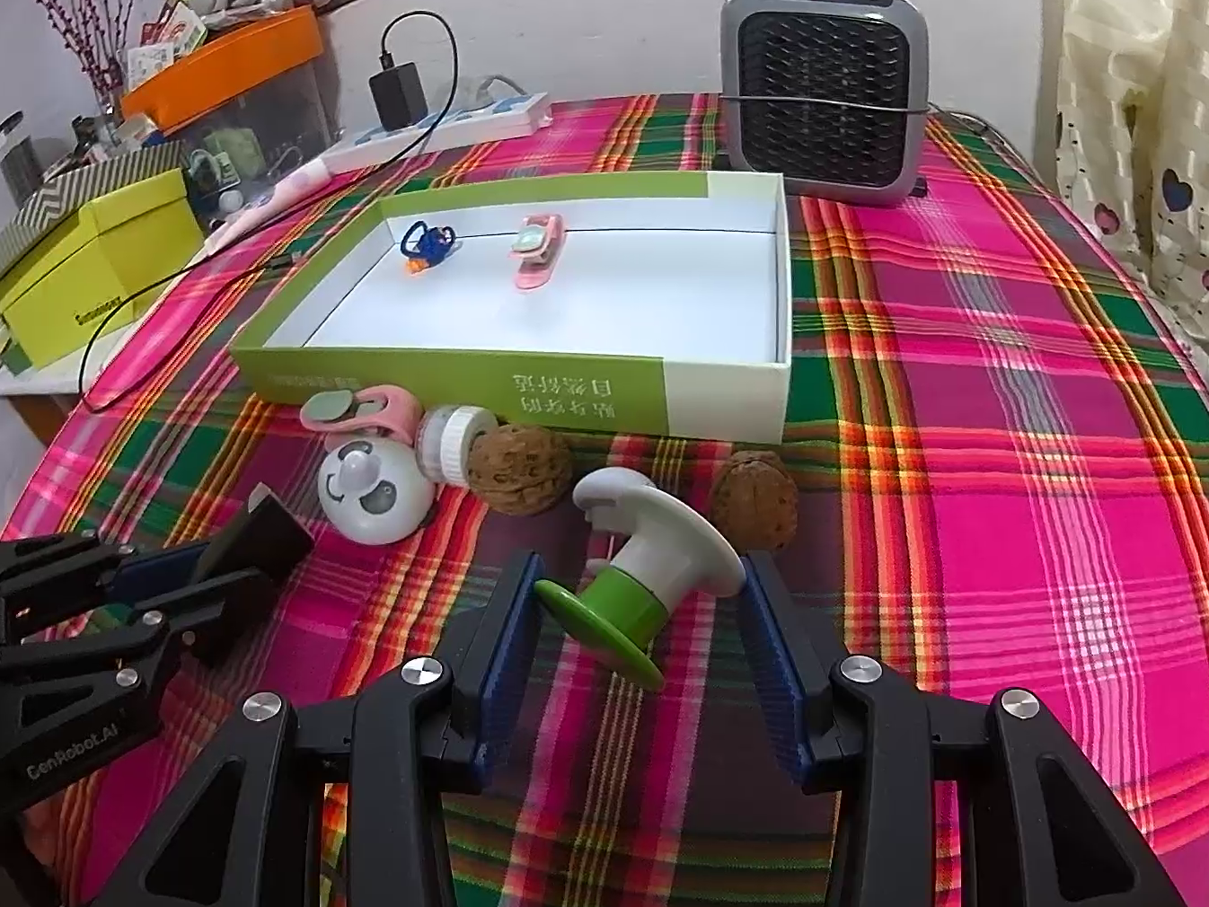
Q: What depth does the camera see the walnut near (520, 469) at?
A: 15.6 cm
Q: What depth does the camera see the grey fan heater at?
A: 23.1 cm
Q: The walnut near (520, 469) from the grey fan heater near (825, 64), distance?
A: 25.2 cm
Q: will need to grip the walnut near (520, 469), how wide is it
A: 3.1 cm
